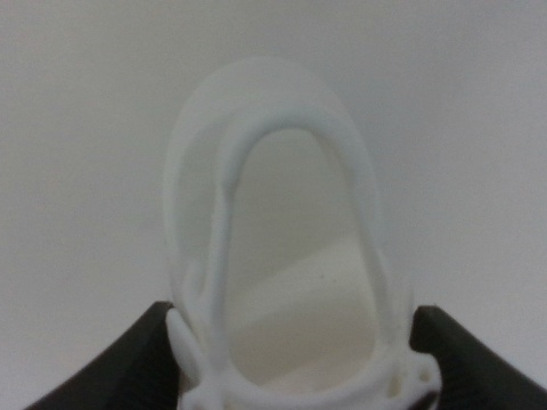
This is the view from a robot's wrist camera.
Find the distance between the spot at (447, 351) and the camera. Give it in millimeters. Approx. 95 millimeters
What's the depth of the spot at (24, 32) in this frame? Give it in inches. Approx. 5.7 inches
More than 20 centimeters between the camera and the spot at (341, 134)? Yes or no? No
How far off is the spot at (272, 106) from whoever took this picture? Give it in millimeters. Approx. 137 millimeters
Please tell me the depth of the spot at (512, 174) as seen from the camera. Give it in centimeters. Approx. 17.0 centimeters
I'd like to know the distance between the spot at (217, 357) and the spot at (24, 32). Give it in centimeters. Approx. 10.4 centimeters
